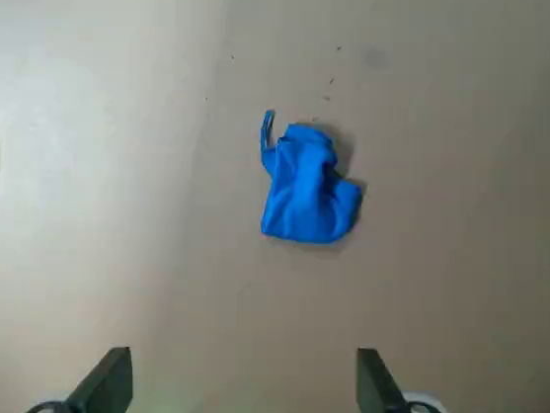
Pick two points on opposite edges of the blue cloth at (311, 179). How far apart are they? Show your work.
Physical size ≈ 14.6 cm
Edges: (311, 126), (311, 242)
Size in pixels = 242 - 126 = 116 px
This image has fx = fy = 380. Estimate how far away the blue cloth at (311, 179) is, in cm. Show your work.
Depth = focal length · physical size / size in pixels = 380 · 14.6 / 116 = 47.8 cm
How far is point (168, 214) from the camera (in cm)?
50.5
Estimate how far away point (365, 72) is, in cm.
43.9
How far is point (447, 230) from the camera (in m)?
0.502
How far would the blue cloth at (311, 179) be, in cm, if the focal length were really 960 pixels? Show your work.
Depth = focal length · physical size / size in pixels = 960 · 14.6 / 116 = 120.8 cm
